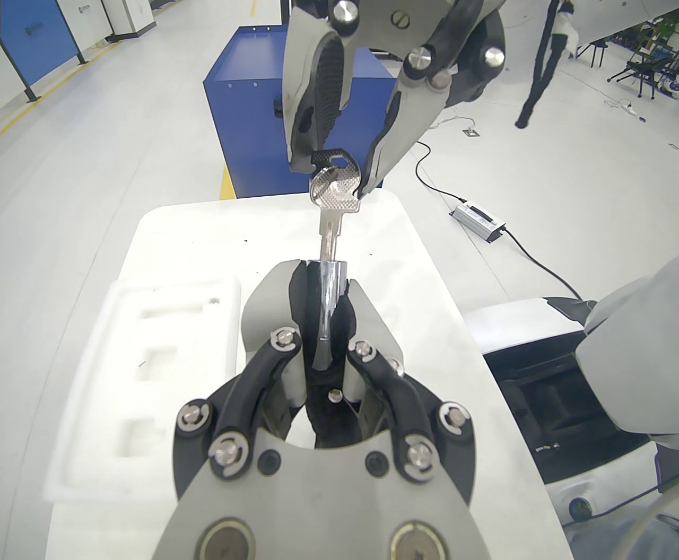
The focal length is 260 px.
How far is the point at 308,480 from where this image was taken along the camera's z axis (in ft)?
0.174

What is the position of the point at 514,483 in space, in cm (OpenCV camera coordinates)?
(23.3, 24.3, 29.0)

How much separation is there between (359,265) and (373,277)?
0.036 m

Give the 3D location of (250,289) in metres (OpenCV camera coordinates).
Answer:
(-0.133, 0.007, 0.455)

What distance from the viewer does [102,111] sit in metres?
2.317

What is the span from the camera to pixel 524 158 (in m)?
1.999

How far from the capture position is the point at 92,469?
10.18 inches

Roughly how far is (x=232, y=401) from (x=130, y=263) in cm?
54.4

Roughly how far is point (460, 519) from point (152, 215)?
0.695m

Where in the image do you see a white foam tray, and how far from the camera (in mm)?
(96,382), 317 mm

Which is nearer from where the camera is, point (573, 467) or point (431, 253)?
point (573, 467)

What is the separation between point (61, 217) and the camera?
1.434m

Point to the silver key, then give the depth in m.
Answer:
(332, 211), 0.117 m

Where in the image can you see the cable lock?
(329, 303)

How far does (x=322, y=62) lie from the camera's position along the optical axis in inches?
3.28

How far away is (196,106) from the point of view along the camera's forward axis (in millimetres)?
2328

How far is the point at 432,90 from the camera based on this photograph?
0.098m

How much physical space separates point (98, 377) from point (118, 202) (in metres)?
1.667

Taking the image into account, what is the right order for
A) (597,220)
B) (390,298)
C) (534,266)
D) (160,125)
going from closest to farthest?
(390,298), (534,266), (597,220), (160,125)

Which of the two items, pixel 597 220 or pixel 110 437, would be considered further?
pixel 597 220
